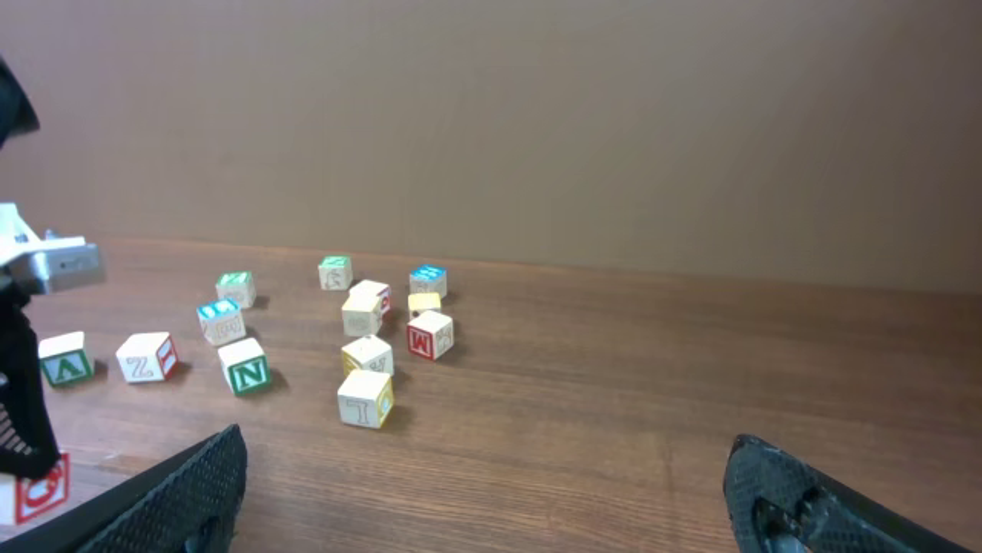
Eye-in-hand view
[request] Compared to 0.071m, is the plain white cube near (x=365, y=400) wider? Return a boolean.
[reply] False
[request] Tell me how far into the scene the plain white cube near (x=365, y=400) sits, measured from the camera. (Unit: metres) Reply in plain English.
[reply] In this image, the depth of the plain white cube near (x=365, y=400) is roughly 0.357m.
